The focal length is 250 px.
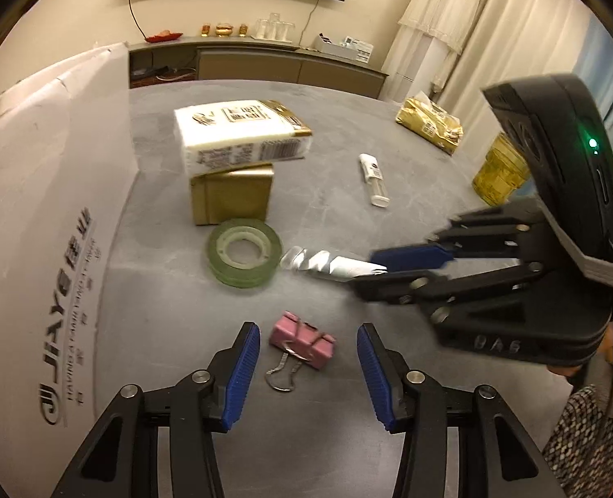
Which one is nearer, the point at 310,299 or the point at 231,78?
the point at 310,299

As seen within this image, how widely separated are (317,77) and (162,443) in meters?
1.62

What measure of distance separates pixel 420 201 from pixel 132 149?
11.48 inches

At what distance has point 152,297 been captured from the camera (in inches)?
4.99

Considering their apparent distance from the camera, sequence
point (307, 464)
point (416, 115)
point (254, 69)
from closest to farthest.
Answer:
1. point (307, 464)
2. point (416, 115)
3. point (254, 69)

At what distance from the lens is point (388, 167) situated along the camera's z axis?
0.29 metres

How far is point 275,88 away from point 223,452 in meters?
0.50

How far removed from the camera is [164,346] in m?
0.11

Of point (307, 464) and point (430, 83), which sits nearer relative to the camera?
point (307, 464)

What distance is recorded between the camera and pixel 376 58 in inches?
56.66

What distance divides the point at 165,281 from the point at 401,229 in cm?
19.5

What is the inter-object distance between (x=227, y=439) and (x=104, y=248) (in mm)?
134

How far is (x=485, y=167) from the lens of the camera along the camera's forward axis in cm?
32.1

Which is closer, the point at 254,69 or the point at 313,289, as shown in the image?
the point at 313,289

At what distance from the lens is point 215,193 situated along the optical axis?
0.14 meters

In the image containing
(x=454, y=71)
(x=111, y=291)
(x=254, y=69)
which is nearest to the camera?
(x=111, y=291)

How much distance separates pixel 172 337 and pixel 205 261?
2.07 inches

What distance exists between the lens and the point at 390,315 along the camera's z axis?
0.16 m

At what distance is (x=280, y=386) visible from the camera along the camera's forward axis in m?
0.12

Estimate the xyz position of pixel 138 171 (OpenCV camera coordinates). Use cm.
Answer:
(-15.4, -7.4, 18.7)

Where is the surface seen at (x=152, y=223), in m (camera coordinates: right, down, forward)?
(-0.111, -0.020, 0.158)

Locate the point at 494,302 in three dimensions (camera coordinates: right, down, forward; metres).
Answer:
(0.080, 0.022, 0.084)

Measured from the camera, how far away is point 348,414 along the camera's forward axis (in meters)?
0.11
